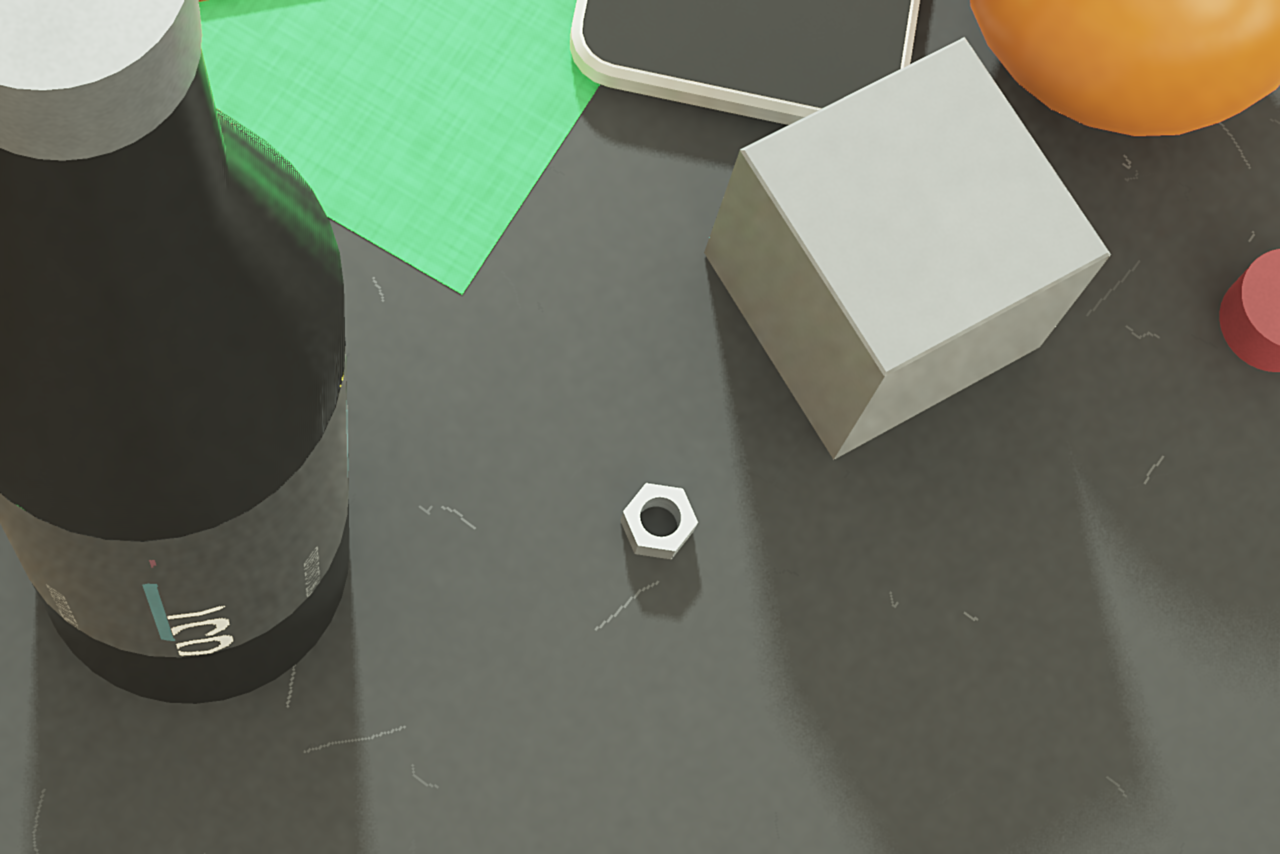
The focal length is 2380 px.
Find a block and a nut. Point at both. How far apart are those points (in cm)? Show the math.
Block: pixel (900, 246), depth: about 44.5 cm
Nut: pixel (668, 502), depth: about 47.3 cm
Difference in the image plane: about 6.5 cm
Depth difference = 47.3 - 44.5 = 2.8 cm
Distance = sqrt(difference in the image plane^2 + depth difference^2) = sqrt(6.5^2 + 2.8^2) = 7.1 cm
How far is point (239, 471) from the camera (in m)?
0.33
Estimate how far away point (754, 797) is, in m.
0.46
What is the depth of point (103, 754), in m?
0.45
